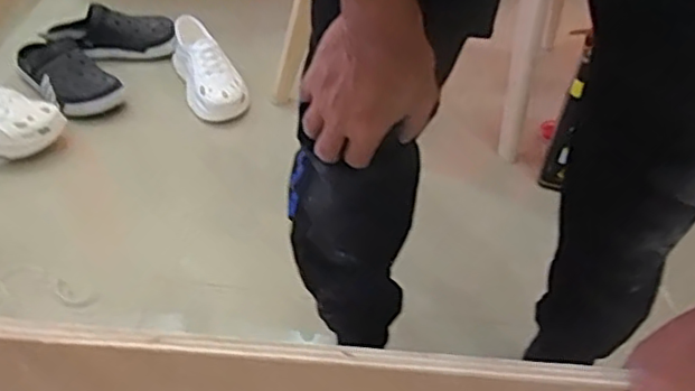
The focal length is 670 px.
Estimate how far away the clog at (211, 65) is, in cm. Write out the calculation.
Edge pixels: (174, 20), (235, 121)
Physical size across the view ≈ 22.9 cm
Size in pixels = √((235 − 174)² + (121 − 20)²) = 118 px
Distance = focal length × physical size ÷ size in pixels = 670 × 22.9 ÷ 118 = 130.0 cm
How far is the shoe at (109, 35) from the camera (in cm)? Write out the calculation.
Edge pixels: (49, 27), (174, 50)
Physical size across the view ≈ 25.8 cm
Size in pixels = √((174 − 49)² + (50 − 27)²) = 127 px
Distance = focal length × physical size ÷ size in pixels = 670 × 25.8 ÷ 127 = 136.1 cm
